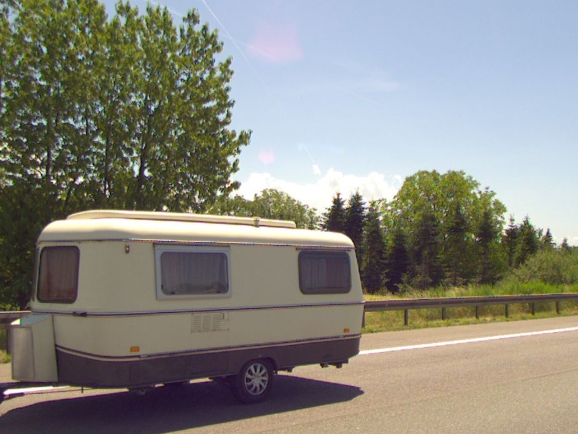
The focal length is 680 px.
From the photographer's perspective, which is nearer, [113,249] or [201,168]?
[113,249]

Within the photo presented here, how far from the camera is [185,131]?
20931mm

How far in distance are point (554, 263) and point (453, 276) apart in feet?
57.2

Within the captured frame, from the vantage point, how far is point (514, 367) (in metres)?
10.9

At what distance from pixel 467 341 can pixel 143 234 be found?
32.5 ft

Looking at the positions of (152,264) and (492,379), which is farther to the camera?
(492,379)

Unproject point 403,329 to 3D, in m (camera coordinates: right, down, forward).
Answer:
(3.03, 2.89, 18.07)

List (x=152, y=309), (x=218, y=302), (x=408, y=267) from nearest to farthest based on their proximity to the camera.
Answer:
(x=152, y=309)
(x=218, y=302)
(x=408, y=267)

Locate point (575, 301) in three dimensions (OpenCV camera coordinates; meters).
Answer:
(13.13, 3.79, 31.77)

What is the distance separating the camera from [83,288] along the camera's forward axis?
7.76 metres

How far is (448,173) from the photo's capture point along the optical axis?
65023 millimetres

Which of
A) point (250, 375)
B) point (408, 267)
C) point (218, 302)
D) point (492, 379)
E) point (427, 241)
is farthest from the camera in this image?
point (408, 267)

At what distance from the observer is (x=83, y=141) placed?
1827 cm

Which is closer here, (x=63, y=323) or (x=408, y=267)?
(x=63, y=323)

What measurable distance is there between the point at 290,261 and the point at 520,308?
72.5 ft

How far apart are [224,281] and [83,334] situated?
5.46 feet

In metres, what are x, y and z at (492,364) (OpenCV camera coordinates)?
(3.33, 2.33, 11.17)

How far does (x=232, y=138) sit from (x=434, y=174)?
5014 centimetres

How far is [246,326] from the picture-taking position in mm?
7682

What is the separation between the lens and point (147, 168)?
59.6 feet

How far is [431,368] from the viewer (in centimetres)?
1072

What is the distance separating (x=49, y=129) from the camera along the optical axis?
51.8ft

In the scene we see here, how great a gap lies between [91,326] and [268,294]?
6.78ft
